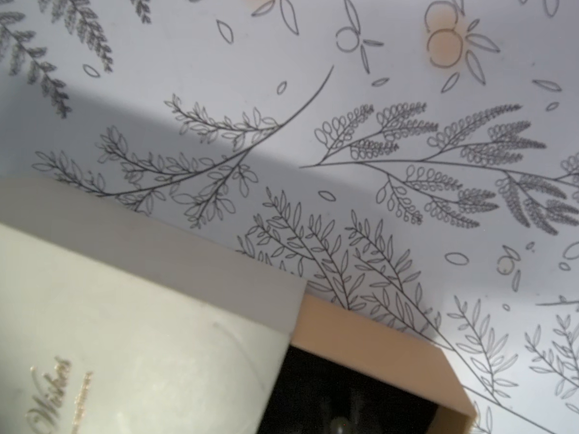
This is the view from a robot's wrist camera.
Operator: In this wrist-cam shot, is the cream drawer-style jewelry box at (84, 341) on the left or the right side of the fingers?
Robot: For the cream drawer-style jewelry box at (84, 341), it's left.
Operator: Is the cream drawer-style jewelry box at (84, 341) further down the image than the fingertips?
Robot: No.
